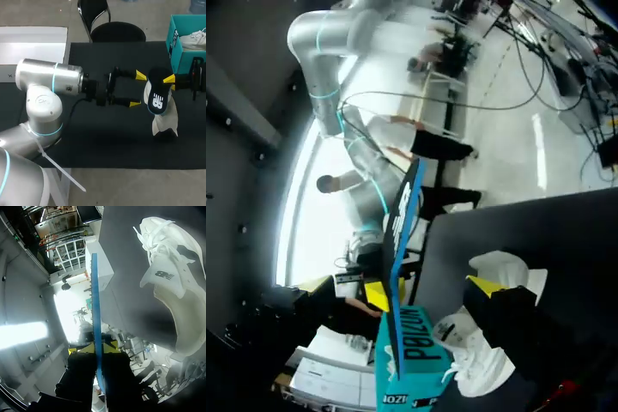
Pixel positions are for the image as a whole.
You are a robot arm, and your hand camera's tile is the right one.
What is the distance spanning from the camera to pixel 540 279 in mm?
206

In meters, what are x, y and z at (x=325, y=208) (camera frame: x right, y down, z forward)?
(-1.494, 0.032, 2.902)

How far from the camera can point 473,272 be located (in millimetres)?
421

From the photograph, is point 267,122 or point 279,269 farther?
point 279,269

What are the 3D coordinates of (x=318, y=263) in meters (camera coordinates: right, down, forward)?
(-1.651, 1.024, 2.782)

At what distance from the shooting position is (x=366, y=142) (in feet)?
1.620

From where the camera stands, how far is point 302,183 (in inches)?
114.43

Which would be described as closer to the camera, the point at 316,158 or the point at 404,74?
the point at 316,158

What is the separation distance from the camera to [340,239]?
286.8 cm

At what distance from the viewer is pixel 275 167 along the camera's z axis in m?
2.552

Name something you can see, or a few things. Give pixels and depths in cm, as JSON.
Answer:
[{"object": "shoe", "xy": [503, 268], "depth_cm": 21.7}, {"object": "insole", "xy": [404, 219], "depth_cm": 12.3}]

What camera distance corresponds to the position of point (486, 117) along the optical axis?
2.052 meters

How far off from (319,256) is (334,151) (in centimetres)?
193.5

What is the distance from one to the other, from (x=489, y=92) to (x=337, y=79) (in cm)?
242.8

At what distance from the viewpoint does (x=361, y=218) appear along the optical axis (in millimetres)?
401

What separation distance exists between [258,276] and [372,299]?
371.9 cm

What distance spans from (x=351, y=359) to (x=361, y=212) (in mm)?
3526

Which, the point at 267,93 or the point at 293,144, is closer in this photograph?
the point at 267,93
